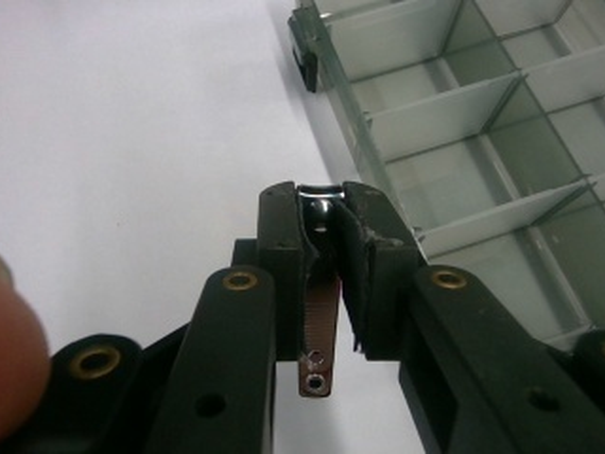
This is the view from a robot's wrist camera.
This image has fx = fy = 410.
Of the box @ [501, 142] and pixel [205, 411], the more distant from the viewpoint is the box @ [501, 142].
As the crow flies, the box @ [501, 142] to pixel [248, 31] is 144 mm.
The estimated distance from pixel [382, 305] to pixel [138, 67] is 202 mm.
In camera coordinates, pixel [382, 305] has a depth of 82 mm.
The direct distance between pixel [205, 411] and pixel [44, 156] works out to 202 mm.
The camera is separated from pixel [413, 381] by 76 mm.
